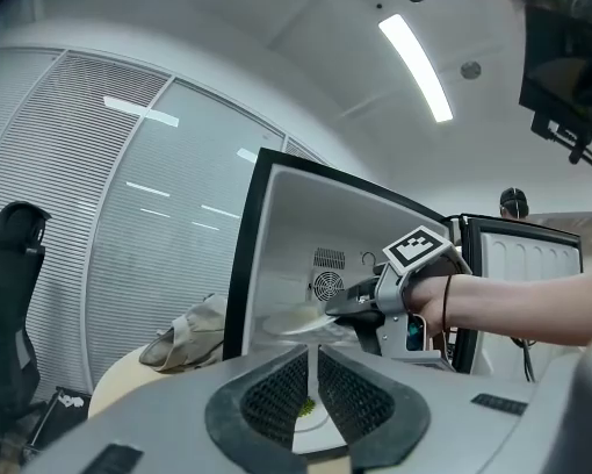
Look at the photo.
How far into the scene is the surface at (x=435, y=203), counting from the camera, in cm? Reply in plain English. Answer: From the viewpoint of this photo, the surface at (x=435, y=203) is 230.1cm away.
Say which is nearer to the lens: the surface at (x=406, y=285) or the surface at (x=368, y=292). Reply in plain English. Answer: Between the surface at (x=406, y=285) and the surface at (x=368, y=292), the one more in the foreground is the surface at (x=406, y=285).
Does the surface at (x=376, y=313) or the surface at (x=352, y=108) sit farther from the camera? Reply in plain English. Answer: When the surface at (x=376, y=313) and the surface at (x=352, y=108) are compared by camera distance, the farther is the surface at (x=352, y=108).
